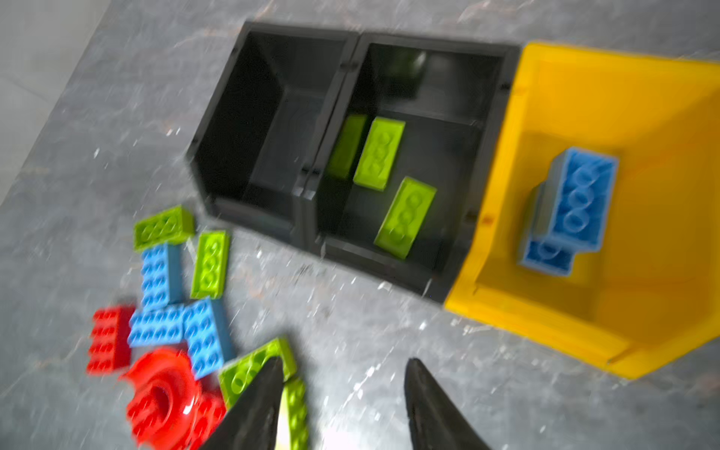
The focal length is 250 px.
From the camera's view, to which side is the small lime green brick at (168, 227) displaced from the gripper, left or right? left
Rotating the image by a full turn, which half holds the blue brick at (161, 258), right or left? left
